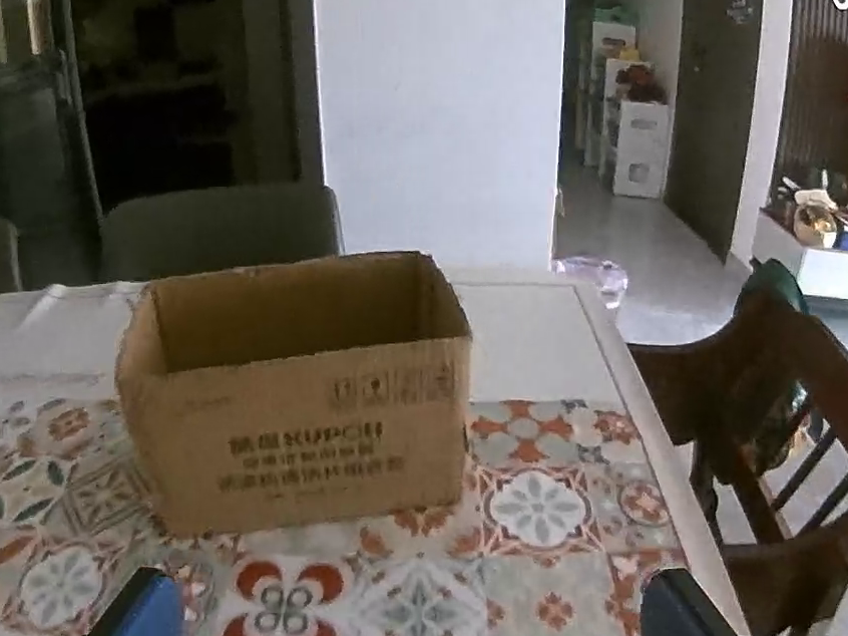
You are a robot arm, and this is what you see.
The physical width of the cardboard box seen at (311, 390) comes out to 22 centimetres.
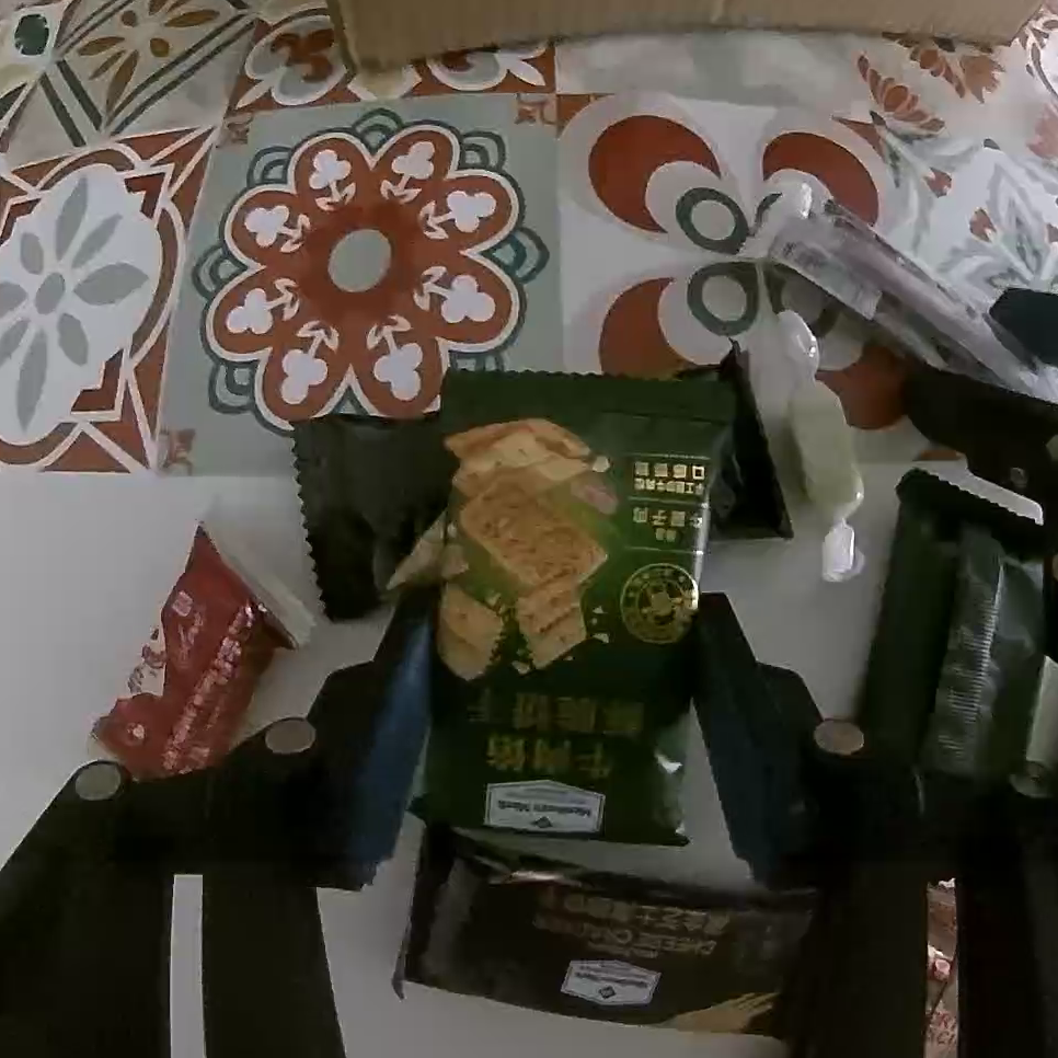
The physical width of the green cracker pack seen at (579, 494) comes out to 4 centimetres.
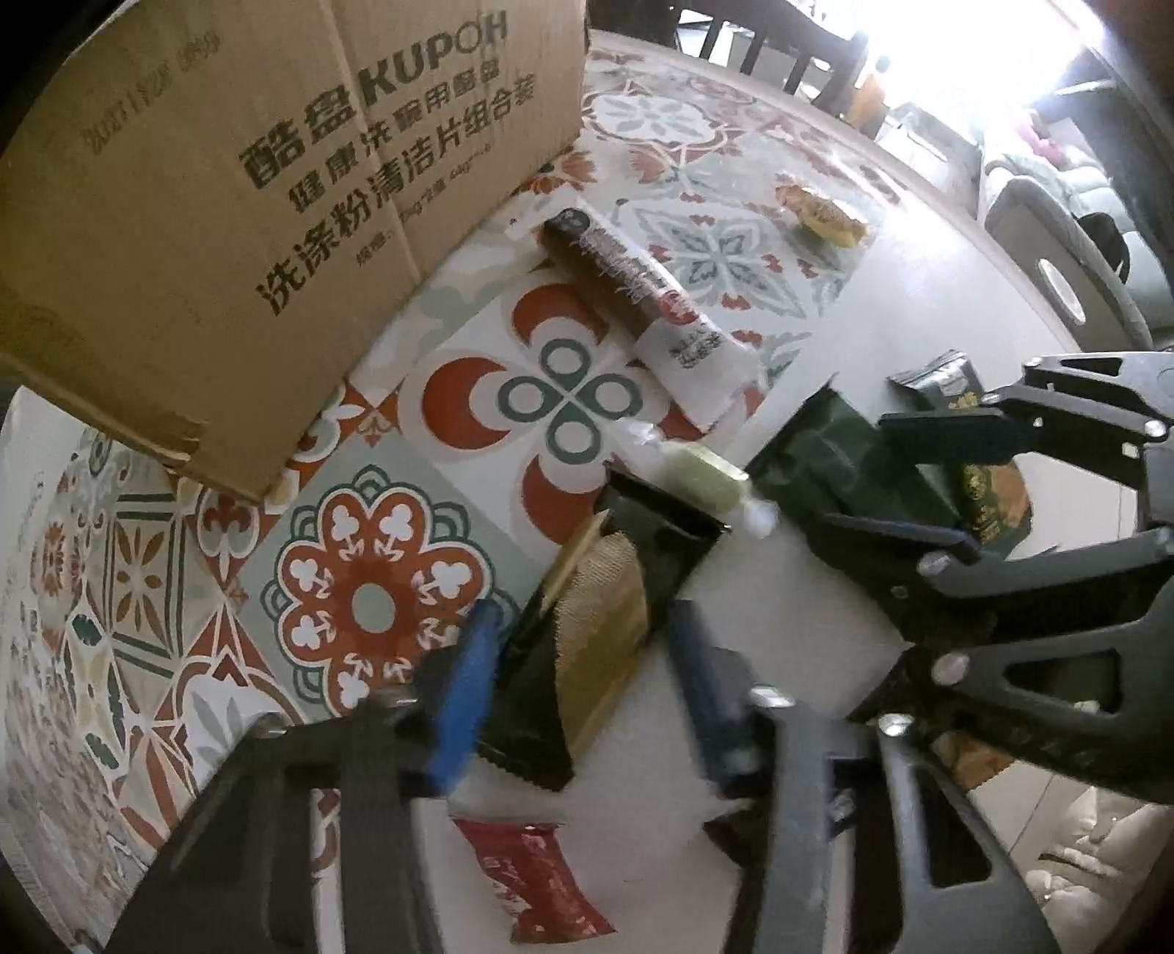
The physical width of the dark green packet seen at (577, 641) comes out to 3 centimetres.
